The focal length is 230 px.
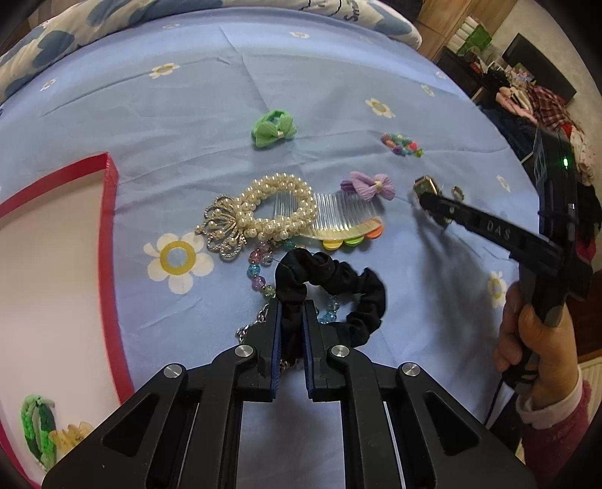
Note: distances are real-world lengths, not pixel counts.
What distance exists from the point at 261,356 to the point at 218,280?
7.8 centimetres

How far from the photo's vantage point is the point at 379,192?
0.18 meters

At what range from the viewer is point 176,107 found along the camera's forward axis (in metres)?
0.20

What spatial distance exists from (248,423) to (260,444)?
0.054ft

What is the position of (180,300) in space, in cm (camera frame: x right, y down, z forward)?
(-7.0, 3.4, 13.3)

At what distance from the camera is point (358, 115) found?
10.20 inches

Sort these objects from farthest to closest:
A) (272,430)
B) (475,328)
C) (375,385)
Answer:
(475,328)
(272,430)
(375,385)

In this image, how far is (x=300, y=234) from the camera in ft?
0.54

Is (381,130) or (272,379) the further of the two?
(381,130)

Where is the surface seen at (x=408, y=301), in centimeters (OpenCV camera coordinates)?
(9.5, 4.3, 16.6)

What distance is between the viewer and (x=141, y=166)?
165 millimetres

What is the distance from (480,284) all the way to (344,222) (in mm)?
177

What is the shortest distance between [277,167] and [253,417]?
0.625 feet

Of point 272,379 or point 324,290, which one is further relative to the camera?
point 324,290

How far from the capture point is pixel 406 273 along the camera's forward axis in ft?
0.58

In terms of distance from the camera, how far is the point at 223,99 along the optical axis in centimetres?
21.6

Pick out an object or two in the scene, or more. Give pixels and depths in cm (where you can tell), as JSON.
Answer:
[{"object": "black scrunchie", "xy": [331, 278], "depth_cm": 13.7}, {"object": "red tray", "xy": [109, 210], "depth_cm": 13.2}, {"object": "pearl bracelet", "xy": [278, 211]}]

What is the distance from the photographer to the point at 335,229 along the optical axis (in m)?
0.17
